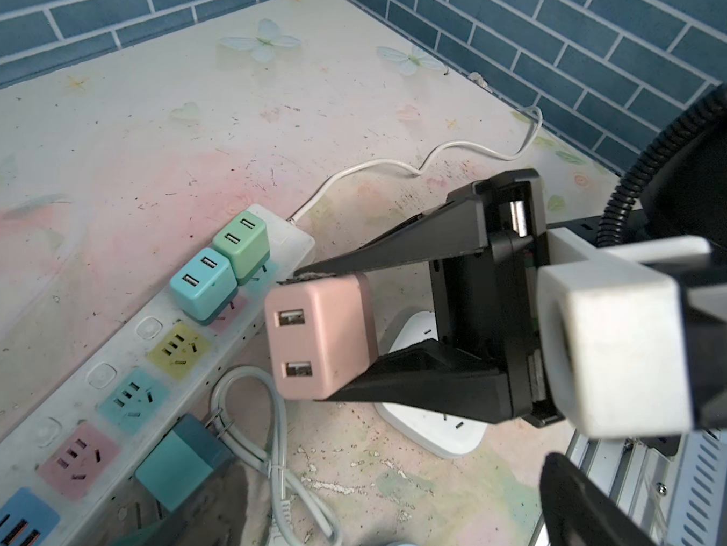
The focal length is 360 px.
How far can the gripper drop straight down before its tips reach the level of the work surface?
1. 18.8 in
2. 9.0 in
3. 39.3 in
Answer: 2
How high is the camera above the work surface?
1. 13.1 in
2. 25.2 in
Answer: 1
